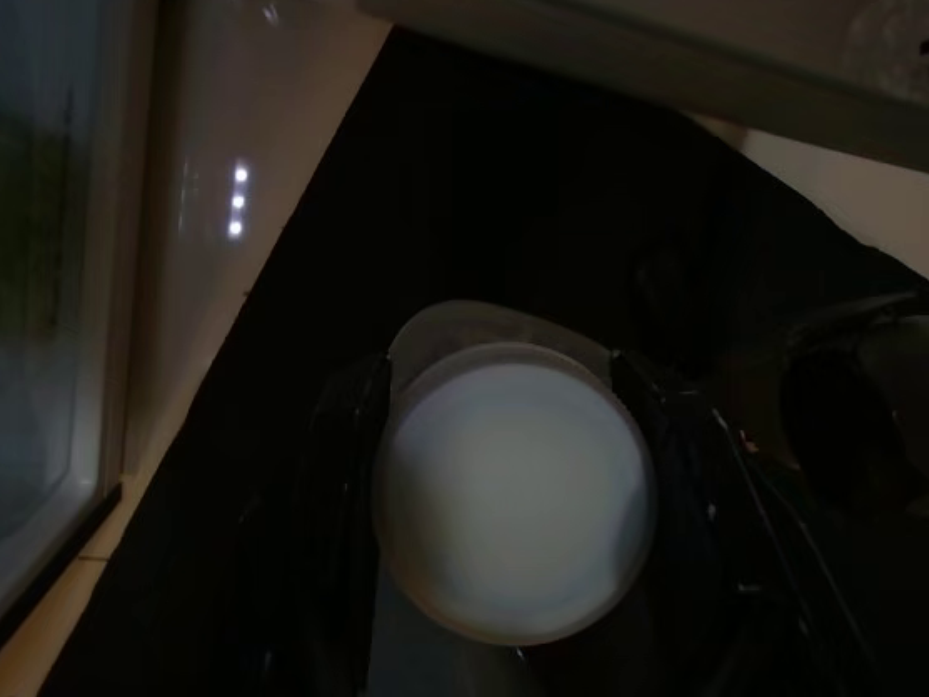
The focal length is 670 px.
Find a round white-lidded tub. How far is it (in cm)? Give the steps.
Position in the image: (516, 496)
Endpoints: (514, 342), (514, 644)
Span in the image = 644 - 342 = 302 px
Physical span ≈ 3.8 cm
Depth = focal length × physical span / span in the image = 670 × 3.8 / 302 = 8.4 cm
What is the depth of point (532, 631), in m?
0.082
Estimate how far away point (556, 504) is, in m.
0.084
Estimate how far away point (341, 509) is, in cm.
7.3
